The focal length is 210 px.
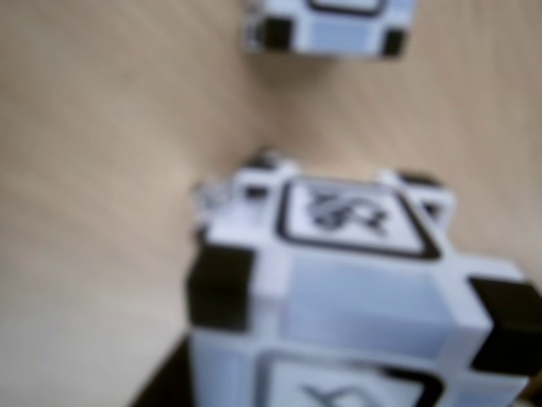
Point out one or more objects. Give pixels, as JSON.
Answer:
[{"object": "carried cube", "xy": [356, 287]}]

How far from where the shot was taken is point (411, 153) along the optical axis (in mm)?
129

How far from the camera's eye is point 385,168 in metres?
0.134

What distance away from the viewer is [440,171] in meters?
0.131
